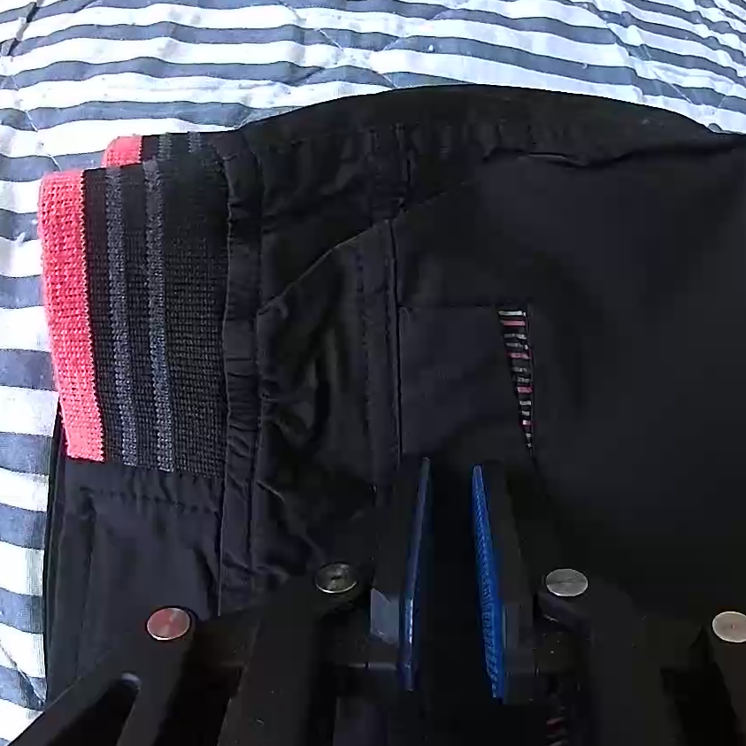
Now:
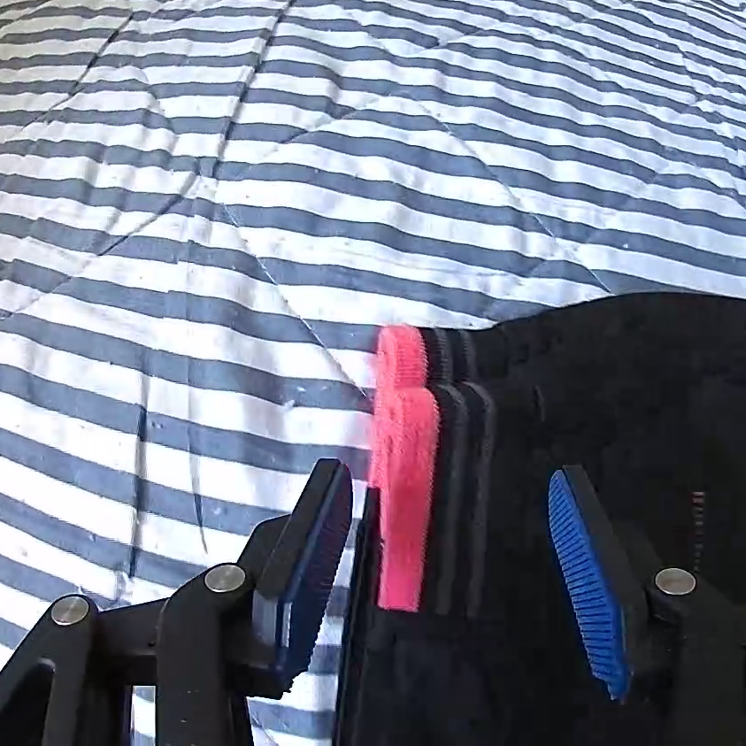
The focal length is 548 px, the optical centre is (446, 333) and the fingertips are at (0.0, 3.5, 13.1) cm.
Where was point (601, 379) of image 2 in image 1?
[338, 158]
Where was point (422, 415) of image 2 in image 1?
[66, 198]
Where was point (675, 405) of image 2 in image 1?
[456, 191]
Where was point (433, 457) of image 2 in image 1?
[82, 250]
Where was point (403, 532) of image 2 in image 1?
[67, 354]
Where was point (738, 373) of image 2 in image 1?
[556, 150]
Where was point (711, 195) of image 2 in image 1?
[558, 5]
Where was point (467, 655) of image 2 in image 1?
[171, 518]
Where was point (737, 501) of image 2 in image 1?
[580, 324]
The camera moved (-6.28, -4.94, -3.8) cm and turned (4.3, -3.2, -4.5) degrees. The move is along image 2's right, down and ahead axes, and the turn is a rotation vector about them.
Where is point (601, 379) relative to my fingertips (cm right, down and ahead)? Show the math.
In image 1: (338, 158)
Lens distortion: small
With the camera's turn undone = (338, 158) rotated by (-4.3, 3.2, 4.5) degrees = (383, 197)
Parallax in x = 383 - 601 = -218 px
Pixels from centre = 383 - 446 = -63 px
Depth = (focal length * move right - pixels from centre * move ahead) / parallax = (548 * (-6.28) - (-63) * (-3.8)) / (-218) = (-3441.44 - 239.4) / (-218) = -3680.84 / (-218) = 16.9 cm
Right of the camera = (x - centre x) * depth / focal length = (601 - 446) * 16.9 / 548 = 4.8 cm
Down from the camera = (y - centre y) * depth / focal length = (379 - 333) * 16.9 / 548 = 1.4 cm
Offset = (right, down, depth) - fingertips = (4.8, 1.4, 16.9) - (0.0, 3.5, 13.1) = (4.8, -2.1, 3.8) cm
Between the fingers? no
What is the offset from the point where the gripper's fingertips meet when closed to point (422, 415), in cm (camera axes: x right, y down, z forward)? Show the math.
In image 1: (66, 198)
Lens distortion: too large to triangulate
Depth: about 13.7 cm
Right of the camera = (x - centre x) * depth / focal length = (422 - 446) * 13.7 / 548 = -0.6 cm
Down from the camera = (y - centre y) * depth / focal length = (415 - 333) * 13.7 / 548 = 2.0 cm
Offset = (right, down, depth) - fingertips = (-0.6, 2.0, 13.7) - (0.0, 3.5, 13.1) = (-0.6, -1.5, 0.6) cm
Between the fingers? maybe
